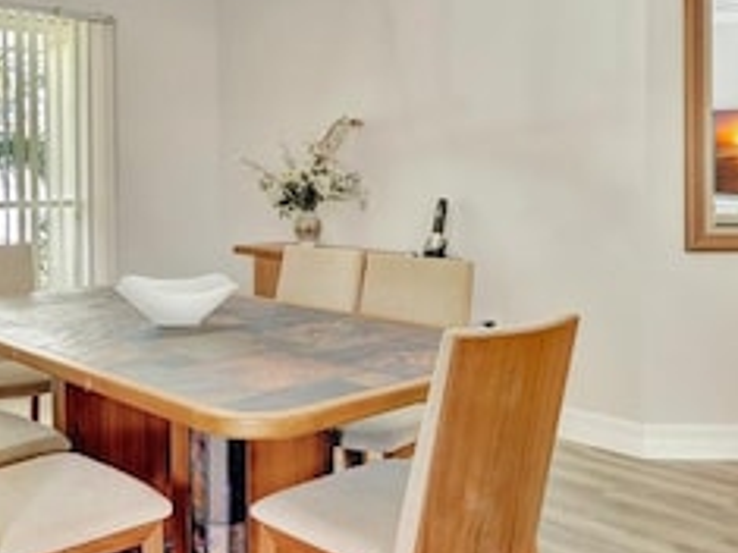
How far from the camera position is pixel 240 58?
5.28m

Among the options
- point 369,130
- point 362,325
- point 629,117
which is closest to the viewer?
point 362,325

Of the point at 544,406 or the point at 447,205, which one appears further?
the point at 447,205

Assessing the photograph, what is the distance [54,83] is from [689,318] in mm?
3242

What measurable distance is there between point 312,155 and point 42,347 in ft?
8.91

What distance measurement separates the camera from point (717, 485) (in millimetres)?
3529

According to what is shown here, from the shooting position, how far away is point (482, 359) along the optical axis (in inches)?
63.4

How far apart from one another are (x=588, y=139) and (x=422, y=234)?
3.32 ft

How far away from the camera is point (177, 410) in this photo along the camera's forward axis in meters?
1.76

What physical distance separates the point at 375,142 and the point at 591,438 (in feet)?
5.82

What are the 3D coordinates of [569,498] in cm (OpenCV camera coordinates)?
(68, 76, 336)

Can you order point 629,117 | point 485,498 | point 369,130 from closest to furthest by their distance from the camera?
1. point 485,498
2. point 629,117
3. point 369,130

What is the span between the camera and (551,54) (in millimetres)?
3950

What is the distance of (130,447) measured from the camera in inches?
99.3

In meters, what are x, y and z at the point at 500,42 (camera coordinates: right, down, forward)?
(0.58, -1.08, 4.11)

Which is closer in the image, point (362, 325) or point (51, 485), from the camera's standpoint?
point (51, 485)

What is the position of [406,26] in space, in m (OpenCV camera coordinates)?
(0.17, -1.27, 4.48)

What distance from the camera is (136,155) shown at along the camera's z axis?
16.4 feet

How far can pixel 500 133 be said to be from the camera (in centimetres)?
417

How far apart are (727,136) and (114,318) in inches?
106

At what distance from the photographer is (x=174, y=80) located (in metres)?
5.17

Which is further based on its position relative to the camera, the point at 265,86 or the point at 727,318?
the point at 265,86

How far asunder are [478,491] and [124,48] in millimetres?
3905
